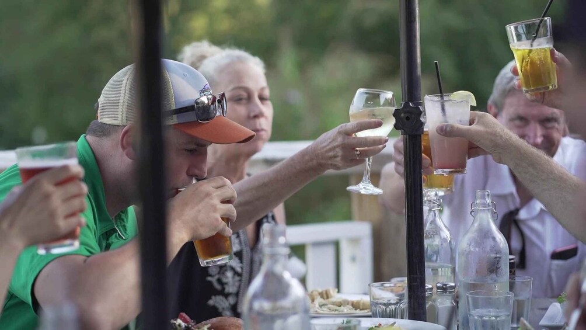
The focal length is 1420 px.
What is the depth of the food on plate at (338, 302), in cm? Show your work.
Edges: (309, 301), (369, 301)
True size: about 12.2 cm
Size in pixels = 369 - 309 = 60 px
Distance = focal length * true size / size in pixels = 1420 * 12.2 / 60 = 288.7 cm
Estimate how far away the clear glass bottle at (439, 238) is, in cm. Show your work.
Edges: (433, 189), (434, 286)
True size: about 18.8 cm
Size in pixels = sqrt((434 - 433)^2 + (286 - 189)^2) = 97 px
Distance = focal length * true size / size in pixels = 1420 * 18.8 / 97 = 275.2 cm
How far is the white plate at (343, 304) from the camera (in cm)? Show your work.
Edges: (310, 303), (369, 303)
True size: about 11.7 cm
Size in pixels = 369 - 310 = 59 px
Distance = focal length * true size / size in pixels = 1420 * 11.7 / 59 = 281.6 cm
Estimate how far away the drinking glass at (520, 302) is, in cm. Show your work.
Edges: (517, 276), (517, 329)
True size: about 10.2 cm
Size in pixels = 329 - 276 = 53 px
Distance = focal length * true size / size in pixels = 1420 * 10.2 / 53 = 273.3 cm
